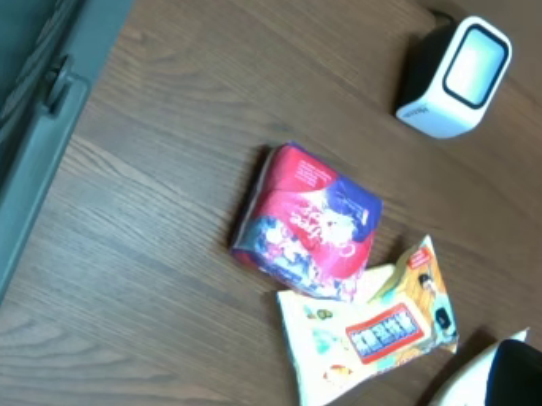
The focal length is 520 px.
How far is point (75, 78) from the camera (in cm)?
20.2
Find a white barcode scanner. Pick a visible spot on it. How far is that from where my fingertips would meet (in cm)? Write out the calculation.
Where the fingertips would meet: at (203, 367), depth ~ 9.5 cm
White barcode scanner: at (461, 57), depth ~ 57.5 cm
Forward = object depth - fingertip depth = 57.5 - 9.5 = 48.0 cm
Right of the fingertips ~ 28.5 cm
Down from the fingertips ~ -17.7 cm
Distance = sqrt(forward**2 + right**2 + down**2) = sqrt(48.0**2 + 28.5**2 + (-17.7)**2) = 58.6 cm
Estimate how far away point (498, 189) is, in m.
0.70
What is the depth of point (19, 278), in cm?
44.1
